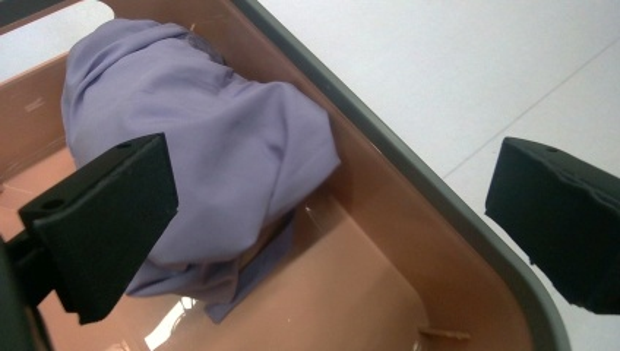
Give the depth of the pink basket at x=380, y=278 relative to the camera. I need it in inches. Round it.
7
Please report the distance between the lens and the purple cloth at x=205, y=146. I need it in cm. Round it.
12
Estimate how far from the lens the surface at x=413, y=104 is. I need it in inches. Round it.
9
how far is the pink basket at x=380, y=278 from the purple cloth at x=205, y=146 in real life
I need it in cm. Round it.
13
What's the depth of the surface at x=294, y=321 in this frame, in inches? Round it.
7
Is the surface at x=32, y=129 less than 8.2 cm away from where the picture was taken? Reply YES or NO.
NO
